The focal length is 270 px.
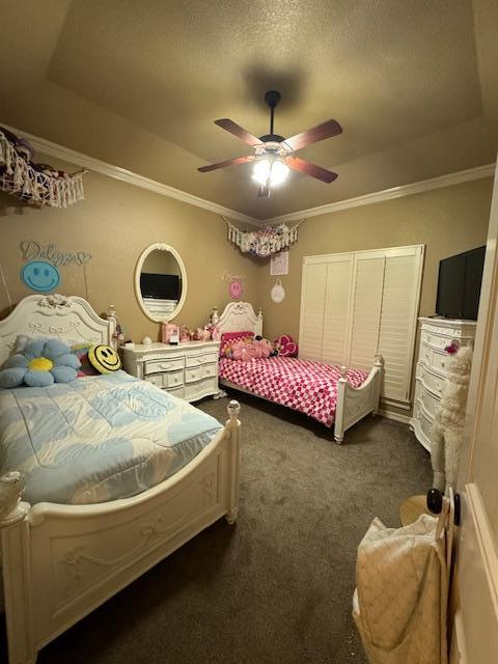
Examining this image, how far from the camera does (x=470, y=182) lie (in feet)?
8.79

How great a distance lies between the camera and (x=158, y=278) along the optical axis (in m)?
3.40

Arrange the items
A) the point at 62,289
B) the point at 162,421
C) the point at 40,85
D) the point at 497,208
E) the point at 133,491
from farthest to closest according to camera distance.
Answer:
1. the point at 62,289
2. the point at 40,85
3. the point at 162,421
4. the point at 133,491
5. the point at 497,208

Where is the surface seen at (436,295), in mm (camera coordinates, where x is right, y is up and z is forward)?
(1974, 388, 2893)

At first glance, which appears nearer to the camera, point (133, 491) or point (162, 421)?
point (133, 491)

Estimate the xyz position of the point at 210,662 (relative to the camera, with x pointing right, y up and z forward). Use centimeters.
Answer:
(-15, -124, 103)

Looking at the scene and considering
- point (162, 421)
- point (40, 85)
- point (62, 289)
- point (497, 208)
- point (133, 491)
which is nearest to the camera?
point (497, 208)

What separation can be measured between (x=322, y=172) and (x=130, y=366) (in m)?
2.56

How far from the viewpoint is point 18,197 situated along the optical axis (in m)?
2.38

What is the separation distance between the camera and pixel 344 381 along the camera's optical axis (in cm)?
251

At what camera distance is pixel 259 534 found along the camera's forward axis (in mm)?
1587

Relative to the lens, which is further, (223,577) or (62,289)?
(62,289)

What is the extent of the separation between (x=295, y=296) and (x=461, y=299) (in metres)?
2.19

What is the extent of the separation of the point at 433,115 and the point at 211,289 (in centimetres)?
290

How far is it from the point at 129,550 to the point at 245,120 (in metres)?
2.92

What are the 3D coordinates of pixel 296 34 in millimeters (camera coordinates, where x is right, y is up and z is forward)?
(262, 1650, 1523)

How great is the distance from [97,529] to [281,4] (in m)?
2.53

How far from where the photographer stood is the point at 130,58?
1.70 meters

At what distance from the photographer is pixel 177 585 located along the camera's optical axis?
1.29 metres

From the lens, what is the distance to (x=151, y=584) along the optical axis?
129 cm

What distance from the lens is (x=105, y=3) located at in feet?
4.59

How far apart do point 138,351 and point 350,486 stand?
7.41 ft

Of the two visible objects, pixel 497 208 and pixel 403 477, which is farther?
pixel 403 477
